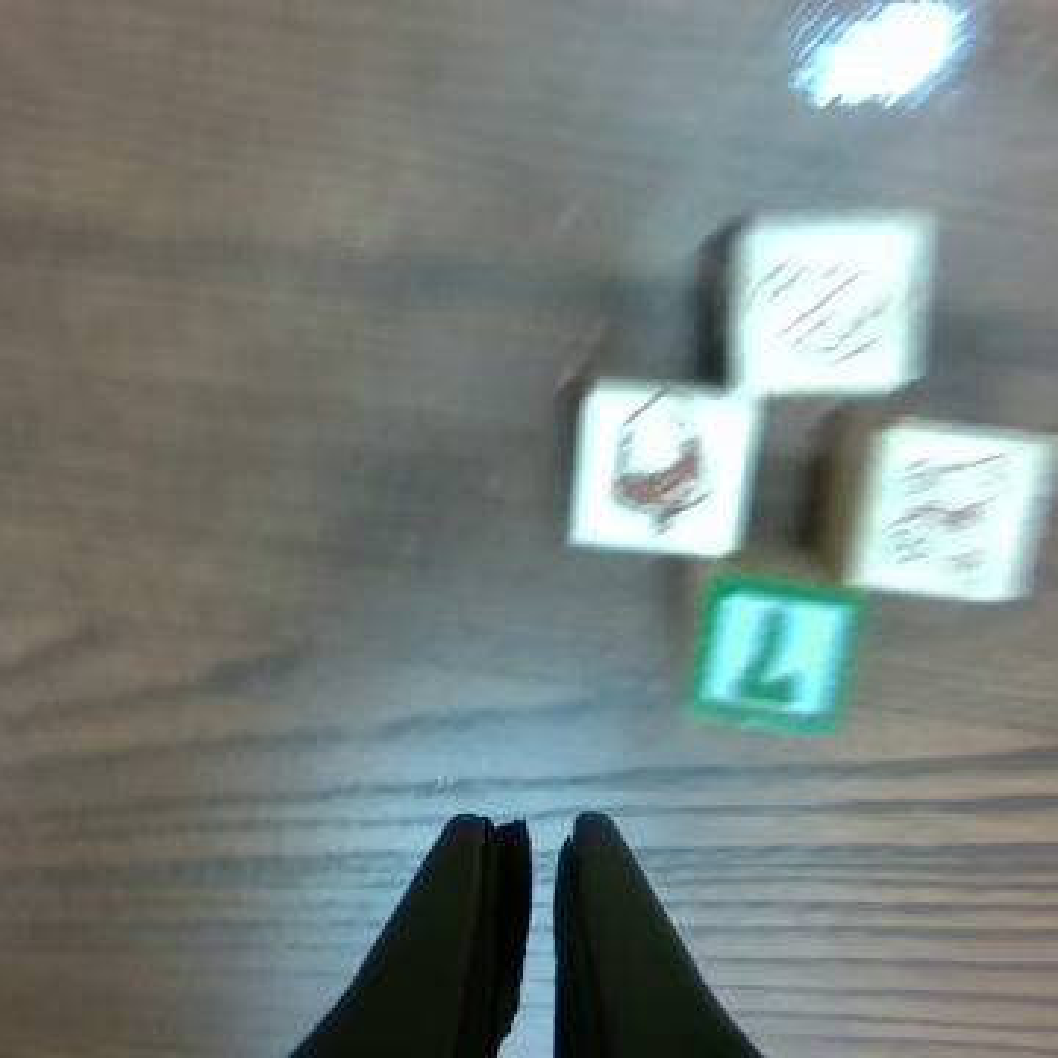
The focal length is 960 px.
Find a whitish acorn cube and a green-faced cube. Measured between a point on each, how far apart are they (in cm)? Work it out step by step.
Whitish acorn cube: pixel (830, 283), depth ≈ 16.4 cm
Green-faced cube: pixel (777, 630), depth ≈ 17.9 cm
Difference across the image ≈ 6.1 cm
Depth difference = 17.9 - 16.4 = 1.5 cm
Distance = √(difference across the image² + depth difference²) = √(6.1² + 1.5²) = 6.3 cm
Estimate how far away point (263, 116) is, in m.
0.193
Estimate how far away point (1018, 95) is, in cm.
18.2
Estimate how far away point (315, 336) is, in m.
0.203
